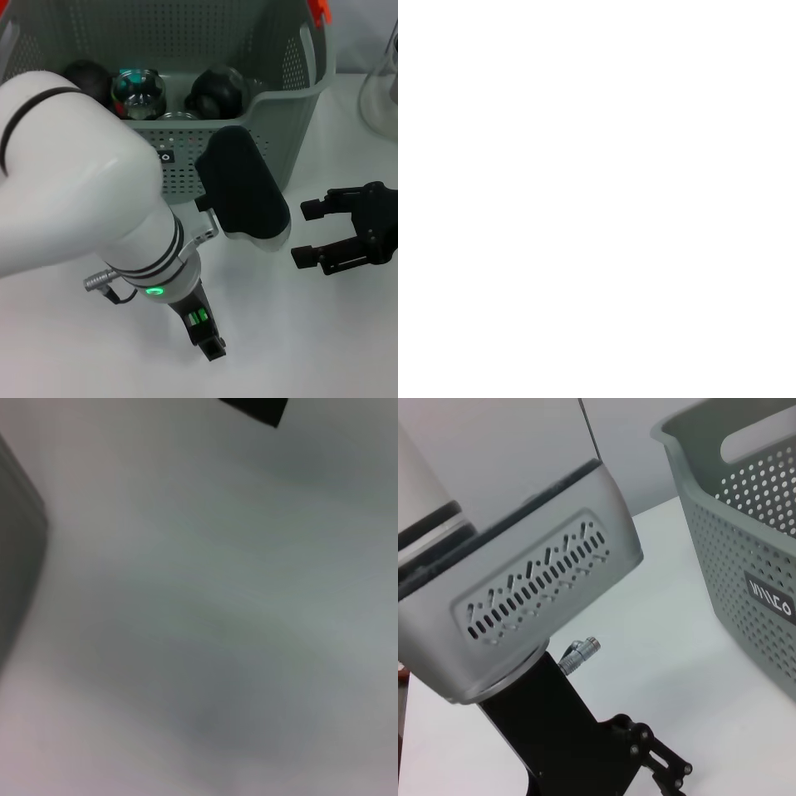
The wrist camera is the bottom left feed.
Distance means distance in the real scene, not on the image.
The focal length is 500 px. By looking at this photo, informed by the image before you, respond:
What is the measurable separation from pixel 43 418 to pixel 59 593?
94 mm

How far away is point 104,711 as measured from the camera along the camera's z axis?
213mm

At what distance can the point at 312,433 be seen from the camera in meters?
0.244

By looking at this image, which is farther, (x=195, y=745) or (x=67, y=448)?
(x=67, y=448)

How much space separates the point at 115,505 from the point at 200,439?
53 millimetres

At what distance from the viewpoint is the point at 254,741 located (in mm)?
204

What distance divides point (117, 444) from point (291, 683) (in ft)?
0.467

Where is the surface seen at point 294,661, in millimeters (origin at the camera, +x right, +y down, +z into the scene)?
(40, 28, 212)

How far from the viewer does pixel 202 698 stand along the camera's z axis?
0.211 metres

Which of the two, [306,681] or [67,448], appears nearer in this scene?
[306,681]

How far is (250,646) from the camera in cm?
21.6

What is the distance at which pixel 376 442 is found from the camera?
239 mm

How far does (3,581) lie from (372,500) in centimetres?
16.2

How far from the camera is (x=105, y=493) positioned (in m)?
0.244

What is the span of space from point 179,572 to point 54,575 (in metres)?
0.057

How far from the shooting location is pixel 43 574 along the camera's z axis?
0.768ft

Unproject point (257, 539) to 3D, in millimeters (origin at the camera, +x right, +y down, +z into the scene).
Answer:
(27, -26, 230)

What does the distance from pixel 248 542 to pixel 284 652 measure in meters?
0.053

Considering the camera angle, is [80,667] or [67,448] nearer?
[80,667]

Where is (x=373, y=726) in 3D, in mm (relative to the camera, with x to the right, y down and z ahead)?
(70, 52, 201)

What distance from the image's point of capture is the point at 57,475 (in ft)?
0.819
